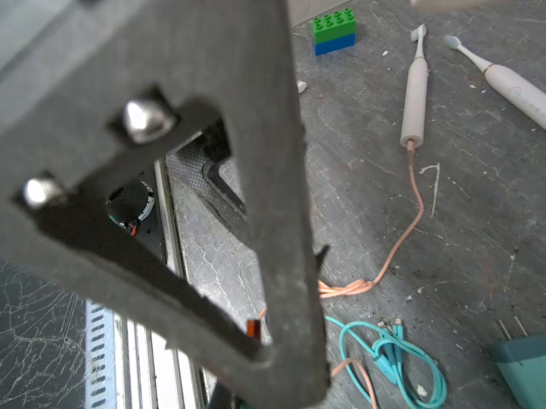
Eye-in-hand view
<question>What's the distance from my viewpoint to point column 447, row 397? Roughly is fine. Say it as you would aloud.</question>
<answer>Two hundred fifty-one millimetres.</answer>
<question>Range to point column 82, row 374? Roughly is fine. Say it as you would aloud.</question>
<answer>Three hundred ten millimetres.</answer>
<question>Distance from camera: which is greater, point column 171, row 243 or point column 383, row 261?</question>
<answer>Point column 171, row 243.</answer>
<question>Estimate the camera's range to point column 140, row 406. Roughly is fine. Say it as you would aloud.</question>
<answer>Two hundred eighty-six millimetres.</answer>
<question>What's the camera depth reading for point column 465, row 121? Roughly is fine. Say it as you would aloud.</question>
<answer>Three hundred sixty-six millimetres.</answer>
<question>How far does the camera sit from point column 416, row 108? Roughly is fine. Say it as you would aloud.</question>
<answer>Three hundred sixty-two millimetres.</answer>
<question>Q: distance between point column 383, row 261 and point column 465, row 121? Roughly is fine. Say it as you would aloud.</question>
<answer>Two hundred six millimetres.</answer>
